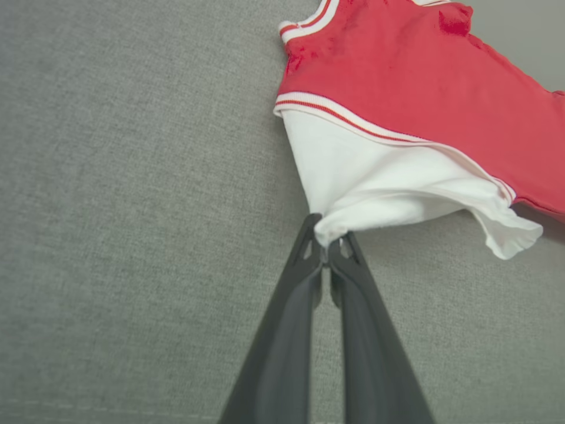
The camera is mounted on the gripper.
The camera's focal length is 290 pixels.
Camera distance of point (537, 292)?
Roughly 213 millimetres.
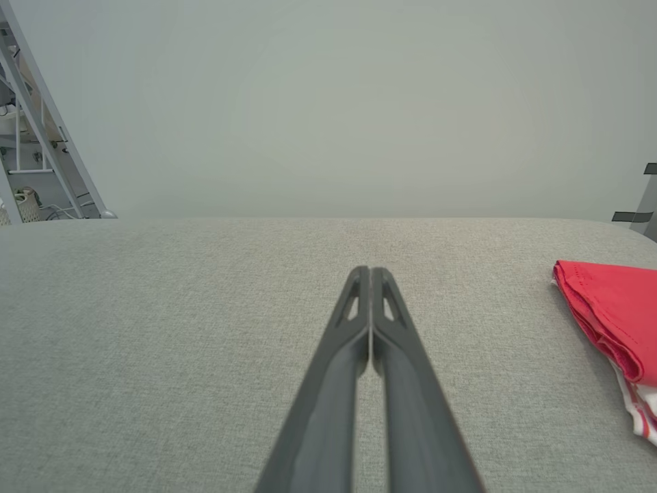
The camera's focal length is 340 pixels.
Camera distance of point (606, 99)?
Roughly 478 millimetres.
